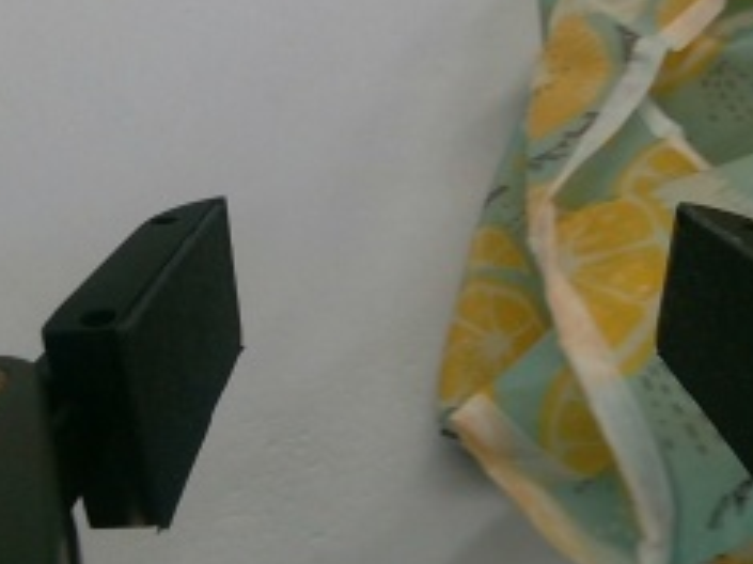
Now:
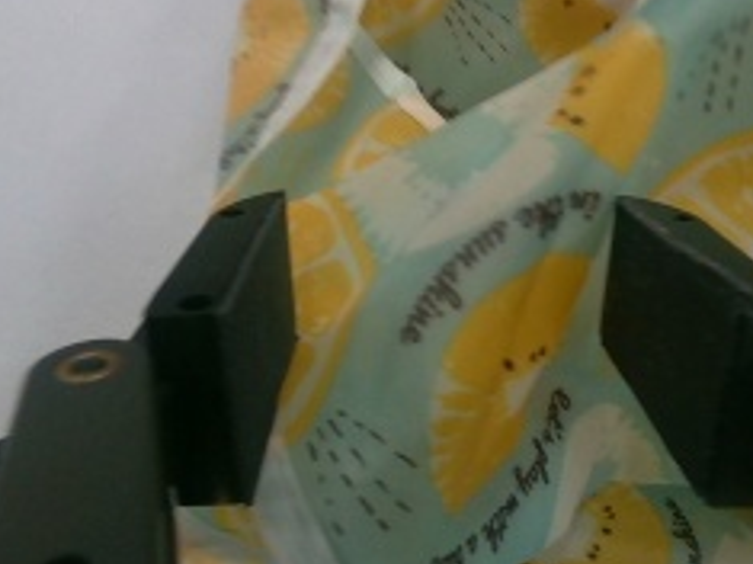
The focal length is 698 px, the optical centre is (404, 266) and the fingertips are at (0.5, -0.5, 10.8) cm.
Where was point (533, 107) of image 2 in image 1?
out of view
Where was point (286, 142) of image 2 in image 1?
[597, 156]
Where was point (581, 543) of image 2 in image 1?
out of view
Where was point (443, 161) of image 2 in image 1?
[751, 182]
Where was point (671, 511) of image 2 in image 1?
out of view
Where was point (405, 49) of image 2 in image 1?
[667, 100]
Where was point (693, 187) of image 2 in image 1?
out of view
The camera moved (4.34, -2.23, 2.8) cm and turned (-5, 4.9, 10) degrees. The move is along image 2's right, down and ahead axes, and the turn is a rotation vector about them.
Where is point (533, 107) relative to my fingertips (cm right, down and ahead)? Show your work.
Same point in image 1: out of view, so can't triangulate
Depth by eye ≈ 11.7 cm
Right of the camera = (x - centre x) × depth / focal length = (533 - 404) × 11.7 / 698 = 2.2 cm
Down from the camera = (y - centre y) × depth / focal length = (107 - 266) × 11.7 / 698 = -2.7 cm
From the fingertips = (right, down, depth) - fingertips = (2.2, -2.7, 11.7) - (0.5, -0.5, 10.8) = (1.7, -2.2, 0.9) cm
Between the fingers? no
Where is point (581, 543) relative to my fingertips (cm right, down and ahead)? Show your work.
Same point in image 1: out of view, so can't triangulate
Depth by eye ≈ 14.6 cm
Right of the camera = (x - centre x) × depth / focal length = (581 - 404) × 14.6 / 698 = 3.7 cm
Down from the camera = (y - centre y) × depth / focal length = (543 - 266) × 14.6 / 698 = 5.8 cm
From the fingertips = (right, down, depth) - fingertips = (3.7, 5.8, 14.6) - (0.5, -0.5, 10.8) = (3.2, 6.3, 3.8) cm
Between the fingers? no
